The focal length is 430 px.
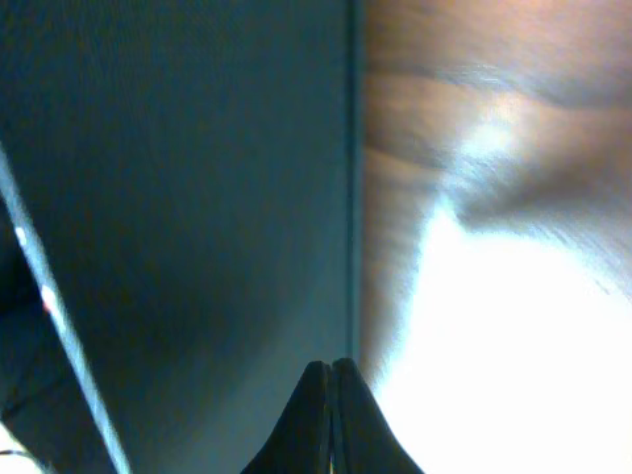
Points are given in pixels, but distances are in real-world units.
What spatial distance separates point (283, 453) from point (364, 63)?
88mm

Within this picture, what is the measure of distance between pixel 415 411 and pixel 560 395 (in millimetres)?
49

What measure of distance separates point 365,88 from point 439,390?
9.3 centimetres

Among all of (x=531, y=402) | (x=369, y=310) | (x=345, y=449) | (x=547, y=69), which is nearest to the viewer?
(x=345, y=449)

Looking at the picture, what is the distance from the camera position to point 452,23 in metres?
0.089

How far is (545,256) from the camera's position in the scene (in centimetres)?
9.7

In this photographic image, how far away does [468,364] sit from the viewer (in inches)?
4.82

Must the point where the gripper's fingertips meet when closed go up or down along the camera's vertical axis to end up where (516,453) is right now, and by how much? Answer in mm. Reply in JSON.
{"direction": "down", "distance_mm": 30}

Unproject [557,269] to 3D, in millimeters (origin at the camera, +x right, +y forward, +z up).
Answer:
(55, 96, -7)

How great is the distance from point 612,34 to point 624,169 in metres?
0.025

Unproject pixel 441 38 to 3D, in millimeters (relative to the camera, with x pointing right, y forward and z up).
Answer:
(27, 91, 43)

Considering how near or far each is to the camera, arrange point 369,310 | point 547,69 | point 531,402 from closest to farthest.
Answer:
point 547,69, point 531,402, point 369,310

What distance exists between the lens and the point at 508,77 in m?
0.086

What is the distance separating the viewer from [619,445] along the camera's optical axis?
105mm

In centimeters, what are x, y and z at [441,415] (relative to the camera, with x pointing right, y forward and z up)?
(4.1, 13.7, -5.8)

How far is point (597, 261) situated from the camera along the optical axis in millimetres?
90

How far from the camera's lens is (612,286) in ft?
0.298

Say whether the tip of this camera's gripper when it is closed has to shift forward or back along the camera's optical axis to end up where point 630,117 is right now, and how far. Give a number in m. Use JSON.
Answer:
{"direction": "back", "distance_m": 0.018}

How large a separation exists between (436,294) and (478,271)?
0.015 metres

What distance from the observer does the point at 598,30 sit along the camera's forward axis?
7.5cm

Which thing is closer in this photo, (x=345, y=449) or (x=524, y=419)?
(x=345, y=449)

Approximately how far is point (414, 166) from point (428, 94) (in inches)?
0.71

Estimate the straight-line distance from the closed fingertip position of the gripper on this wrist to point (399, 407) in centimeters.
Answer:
6.4

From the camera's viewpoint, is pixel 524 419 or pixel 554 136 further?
pixel 524 419

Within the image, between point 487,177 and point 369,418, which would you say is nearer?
point 369,418

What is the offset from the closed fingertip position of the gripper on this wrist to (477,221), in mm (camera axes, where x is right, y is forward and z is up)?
(37, 8, 38)

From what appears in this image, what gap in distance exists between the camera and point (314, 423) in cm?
6.8
